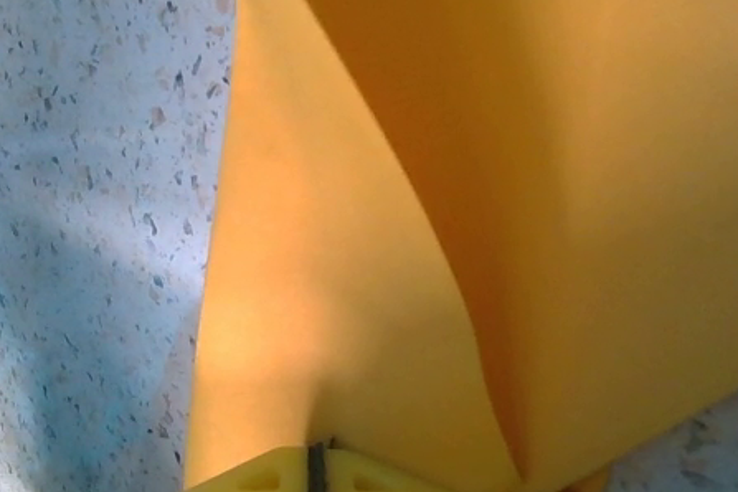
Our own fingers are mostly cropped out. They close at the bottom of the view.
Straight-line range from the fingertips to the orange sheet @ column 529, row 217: 5.2 cm.
